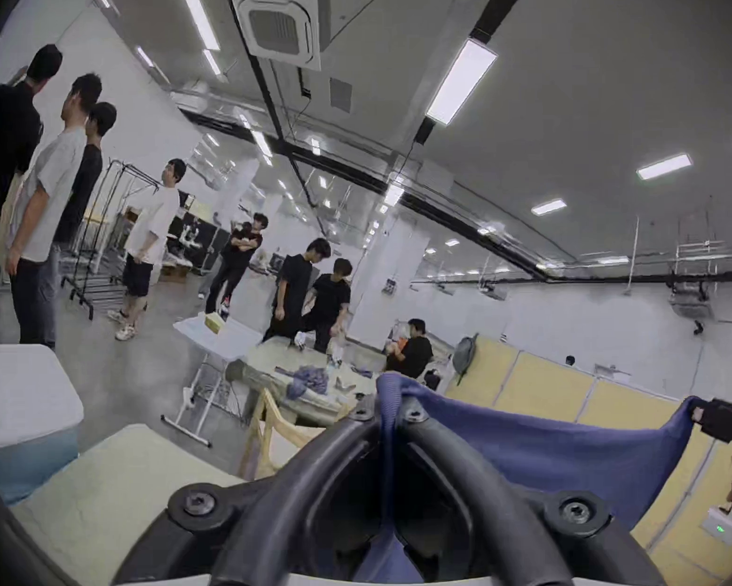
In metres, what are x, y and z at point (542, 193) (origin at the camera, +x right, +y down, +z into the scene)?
(4.352, -2.464, 5.379)

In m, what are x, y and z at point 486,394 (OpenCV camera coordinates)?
(1.229, 1.075, 2.469)

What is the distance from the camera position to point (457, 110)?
7.314ft

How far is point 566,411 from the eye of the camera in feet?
4.74

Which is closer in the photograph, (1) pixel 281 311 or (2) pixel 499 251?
(1) pixel 281 311

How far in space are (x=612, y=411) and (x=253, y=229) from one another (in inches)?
173.48

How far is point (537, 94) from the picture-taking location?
2859 millimetres

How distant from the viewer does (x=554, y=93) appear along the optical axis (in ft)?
8.66

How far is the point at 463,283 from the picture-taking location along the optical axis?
29.017ft

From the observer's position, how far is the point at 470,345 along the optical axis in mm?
3055

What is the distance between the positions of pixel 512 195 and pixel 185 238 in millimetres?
8259

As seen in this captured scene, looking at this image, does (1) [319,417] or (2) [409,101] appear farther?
(2) [409,101]

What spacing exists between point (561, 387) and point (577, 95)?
4120 mm

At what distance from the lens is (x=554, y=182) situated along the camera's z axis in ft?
15.49

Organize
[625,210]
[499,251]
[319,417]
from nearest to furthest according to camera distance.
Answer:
1. [319,417]
2. [625,210]
3. [499,251]

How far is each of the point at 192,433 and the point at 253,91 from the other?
818.8 cm

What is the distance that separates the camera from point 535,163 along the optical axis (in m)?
4.52

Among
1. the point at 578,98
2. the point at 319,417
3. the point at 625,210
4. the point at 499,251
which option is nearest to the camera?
the point at 319,417

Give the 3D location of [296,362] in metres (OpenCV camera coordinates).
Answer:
(-0.625, 0.624, 2.317)

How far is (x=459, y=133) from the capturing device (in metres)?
5.01

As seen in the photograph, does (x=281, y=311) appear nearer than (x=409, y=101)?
Yes

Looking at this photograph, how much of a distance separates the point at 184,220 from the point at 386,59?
17.823 feet

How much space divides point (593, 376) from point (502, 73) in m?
4.36
